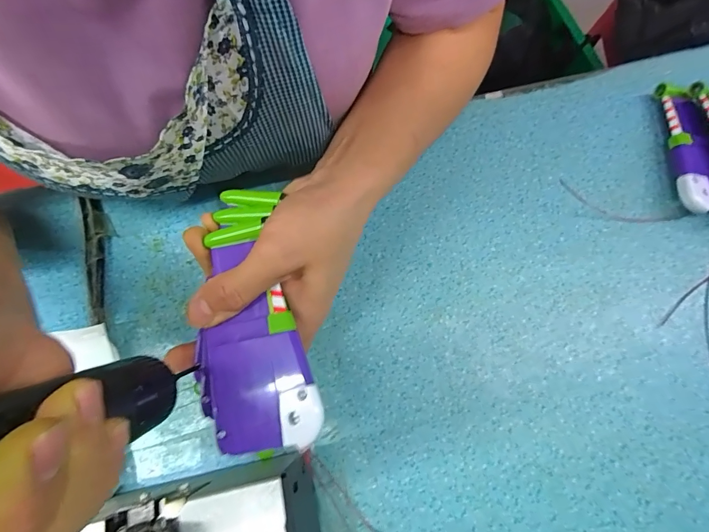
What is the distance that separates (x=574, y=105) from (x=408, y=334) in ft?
0.836

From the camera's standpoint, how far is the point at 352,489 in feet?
0.846

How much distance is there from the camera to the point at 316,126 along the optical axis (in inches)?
10.05

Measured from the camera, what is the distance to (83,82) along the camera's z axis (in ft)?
0.591

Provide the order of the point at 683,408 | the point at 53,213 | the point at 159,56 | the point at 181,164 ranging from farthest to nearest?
the point at 53,213 > the point at 683,408 > the point at 181,164 > the point at 159,56

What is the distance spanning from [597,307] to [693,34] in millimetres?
523

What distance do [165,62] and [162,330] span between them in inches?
7.36

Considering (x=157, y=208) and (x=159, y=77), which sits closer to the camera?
(x=159, y=77)

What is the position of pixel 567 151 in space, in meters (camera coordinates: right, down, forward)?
(0.182, -0.098, 0.321)

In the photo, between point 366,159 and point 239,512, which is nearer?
point 239,512

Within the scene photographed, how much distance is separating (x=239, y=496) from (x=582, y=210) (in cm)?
30.6

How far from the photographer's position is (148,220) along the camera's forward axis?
314 millimetres

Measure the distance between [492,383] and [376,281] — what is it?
0.359ft

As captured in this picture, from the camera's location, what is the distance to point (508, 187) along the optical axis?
0.314 metres

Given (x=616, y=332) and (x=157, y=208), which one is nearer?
(x=616, y=332)

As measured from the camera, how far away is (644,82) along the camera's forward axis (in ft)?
1.098

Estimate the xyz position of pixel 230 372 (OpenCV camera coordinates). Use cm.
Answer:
(-6.2, 5.3, 19.8)

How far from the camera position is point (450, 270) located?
0.297 metres

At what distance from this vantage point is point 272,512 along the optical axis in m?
0.185

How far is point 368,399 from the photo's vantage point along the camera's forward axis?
274mm

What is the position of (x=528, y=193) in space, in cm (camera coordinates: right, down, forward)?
(14.4, -6.0, 31.3)

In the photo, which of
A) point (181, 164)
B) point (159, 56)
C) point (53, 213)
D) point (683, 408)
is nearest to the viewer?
point (159, 56)

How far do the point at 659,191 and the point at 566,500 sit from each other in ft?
0.813
